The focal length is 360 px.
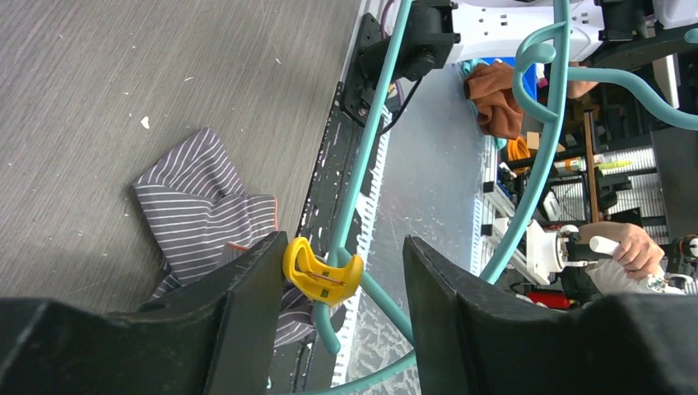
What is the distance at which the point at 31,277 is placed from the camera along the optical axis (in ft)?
0.796

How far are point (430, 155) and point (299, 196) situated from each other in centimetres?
34.7

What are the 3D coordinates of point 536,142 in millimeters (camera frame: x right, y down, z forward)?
(2104, -639, 3967)

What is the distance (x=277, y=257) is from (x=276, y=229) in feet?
0.793

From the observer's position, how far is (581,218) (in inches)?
137.50

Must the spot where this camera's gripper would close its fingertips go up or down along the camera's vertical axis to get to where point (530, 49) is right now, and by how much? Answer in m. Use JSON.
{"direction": "up", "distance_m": 0.095}

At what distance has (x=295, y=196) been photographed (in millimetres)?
429

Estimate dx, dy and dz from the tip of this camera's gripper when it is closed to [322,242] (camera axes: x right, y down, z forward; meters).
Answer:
(-0.031, 0.036, 0.301)

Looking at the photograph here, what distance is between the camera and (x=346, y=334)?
45.7cm

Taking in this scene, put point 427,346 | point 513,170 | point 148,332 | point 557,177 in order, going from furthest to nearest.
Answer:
point 557,177 > point 513,170 > point 427,346 > point 148,332

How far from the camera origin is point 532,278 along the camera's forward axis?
3.289 feet

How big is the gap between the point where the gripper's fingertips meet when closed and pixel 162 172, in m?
0.224

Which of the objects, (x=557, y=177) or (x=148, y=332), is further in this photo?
(x=557, y=177)

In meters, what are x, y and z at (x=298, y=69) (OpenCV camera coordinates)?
(-0.065, -0.168, 0.459)

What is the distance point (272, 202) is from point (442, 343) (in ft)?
0.976

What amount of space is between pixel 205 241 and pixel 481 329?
0.955ft

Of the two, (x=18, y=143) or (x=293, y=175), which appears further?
(x=293, y=175)

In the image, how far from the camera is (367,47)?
53.8cm

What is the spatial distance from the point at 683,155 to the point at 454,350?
4307mm

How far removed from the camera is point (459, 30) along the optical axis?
1.489 feet

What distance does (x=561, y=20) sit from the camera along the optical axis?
19.3 centimetres

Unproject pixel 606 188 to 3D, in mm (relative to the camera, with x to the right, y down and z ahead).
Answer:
(1895, -86, 2591)

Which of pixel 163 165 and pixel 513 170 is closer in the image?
pixel 163 165

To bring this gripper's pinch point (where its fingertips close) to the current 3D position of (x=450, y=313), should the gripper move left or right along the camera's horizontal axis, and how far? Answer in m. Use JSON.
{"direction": "right", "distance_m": 0.026}

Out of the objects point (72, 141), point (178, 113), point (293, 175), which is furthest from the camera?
point (293, 175)

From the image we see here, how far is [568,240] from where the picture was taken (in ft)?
3.236

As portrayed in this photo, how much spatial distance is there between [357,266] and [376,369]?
0.405 m
